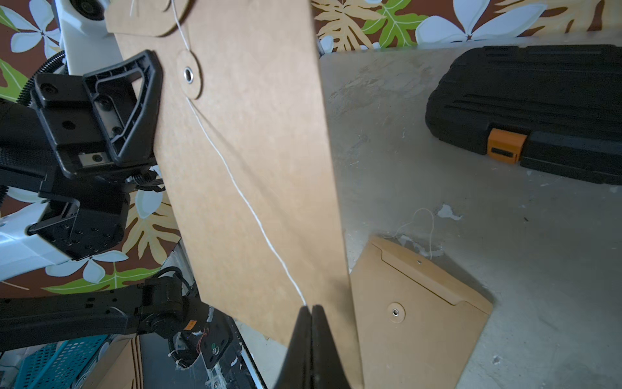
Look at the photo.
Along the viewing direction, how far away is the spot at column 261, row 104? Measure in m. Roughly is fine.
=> 0.10 meters
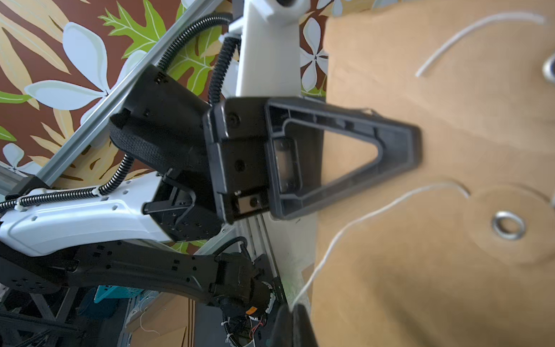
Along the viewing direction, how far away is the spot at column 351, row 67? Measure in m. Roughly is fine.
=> 0.11 meters
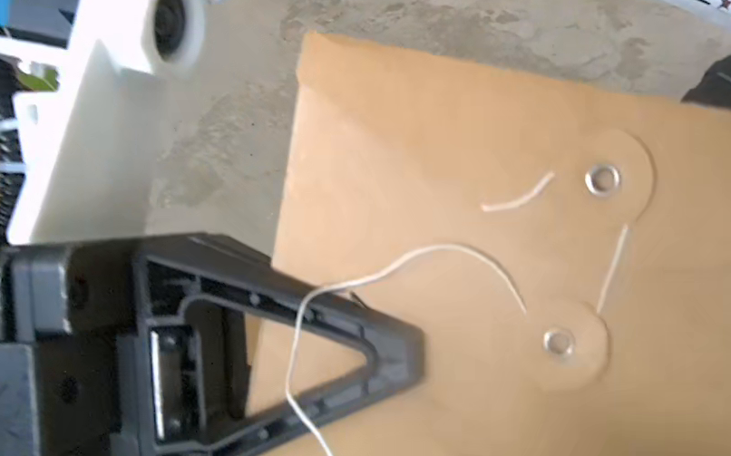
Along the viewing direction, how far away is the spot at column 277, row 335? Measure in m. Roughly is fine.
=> 0.18 meters
